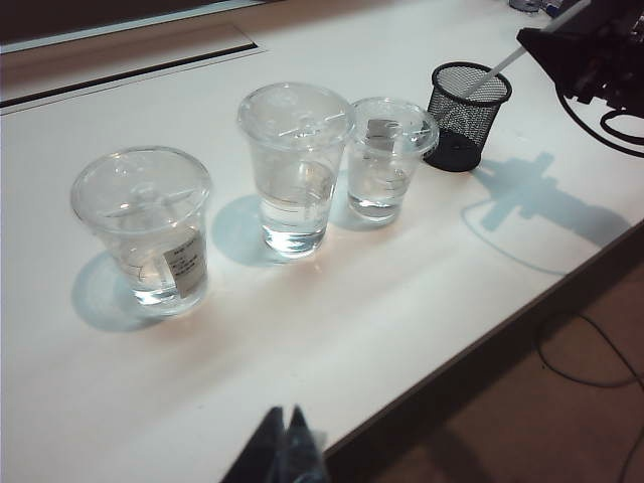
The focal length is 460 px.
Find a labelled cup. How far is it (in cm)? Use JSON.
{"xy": [139, 196], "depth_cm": 32.3}
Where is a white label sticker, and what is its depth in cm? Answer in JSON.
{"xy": [186, 262], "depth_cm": 35.7}
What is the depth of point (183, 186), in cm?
33.5
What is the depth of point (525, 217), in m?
0.528
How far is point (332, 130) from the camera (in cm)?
36.1
